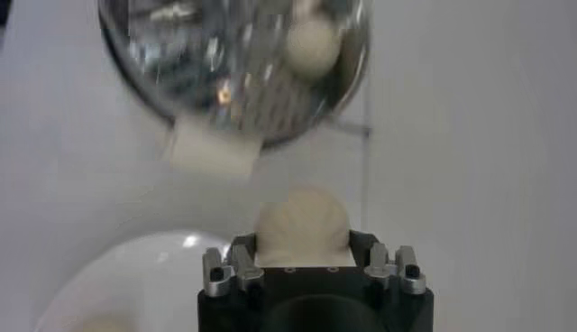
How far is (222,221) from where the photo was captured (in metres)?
0.474

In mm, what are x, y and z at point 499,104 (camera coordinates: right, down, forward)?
(538, -174, 760)

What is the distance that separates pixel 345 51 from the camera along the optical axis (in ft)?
1.263

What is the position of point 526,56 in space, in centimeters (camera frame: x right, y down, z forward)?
(65.2, -31.9, 81.4)

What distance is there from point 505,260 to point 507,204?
13.9cm

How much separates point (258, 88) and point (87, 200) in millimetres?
278

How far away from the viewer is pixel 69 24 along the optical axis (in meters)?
0.420

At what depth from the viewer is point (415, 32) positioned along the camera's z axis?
659mm

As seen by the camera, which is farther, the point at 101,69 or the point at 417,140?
the point at 417,140

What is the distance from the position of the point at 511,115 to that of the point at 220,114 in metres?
0.800

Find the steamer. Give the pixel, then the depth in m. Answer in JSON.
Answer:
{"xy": [236, 63], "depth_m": 0.364}

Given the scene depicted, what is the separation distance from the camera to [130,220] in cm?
41.9

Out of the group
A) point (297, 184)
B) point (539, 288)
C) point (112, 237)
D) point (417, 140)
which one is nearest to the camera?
point (112, 237)

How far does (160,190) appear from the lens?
17.36 inches

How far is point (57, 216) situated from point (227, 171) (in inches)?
10.43

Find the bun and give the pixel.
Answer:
(302, 218)

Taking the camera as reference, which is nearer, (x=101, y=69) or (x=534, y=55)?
(x=101, y=69)

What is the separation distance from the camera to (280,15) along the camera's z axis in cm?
39.6

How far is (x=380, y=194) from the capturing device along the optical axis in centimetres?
61.1
